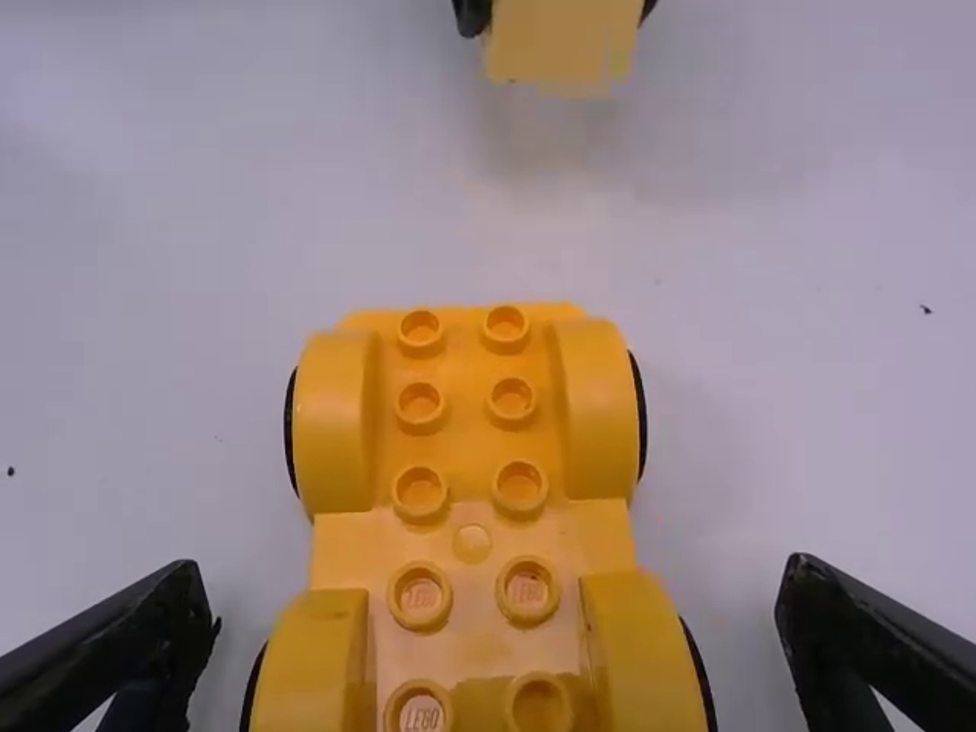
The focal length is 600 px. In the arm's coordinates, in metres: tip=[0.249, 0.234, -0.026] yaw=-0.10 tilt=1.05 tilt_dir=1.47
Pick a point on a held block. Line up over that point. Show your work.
Held block: pixel (561, 38)
Spot straight below the gripper: (494, 592)
Gap right in the picture ≈ 0.015 m
Gap up in the picture ≈ 0.110 m
Picture right, in the arm's axes = (cos(yaw), sin(yaw)) = (cos(-0.10), sin(-0.10)) = (0.995, -0.100)
Picture up, in the arm's axes = (-sin(yaw), cos(yaw)) = (0.100, 0.995)
Move = gap right × picture right + gap up × picture up = 0.015 × (0.995, -0.100) + 0.110 × (0.100, 0.995) = (0.026, 0.108) m
Target = tip + move = (0.249, 0.234) + (0.026, 0.108) = (0.275, 0.342) m
Length of the move = √(0.026² + 0.108²) = 0.111 m
Lined up before moving (within 0.02 m)? 0.111 ≥ 0.02, so no
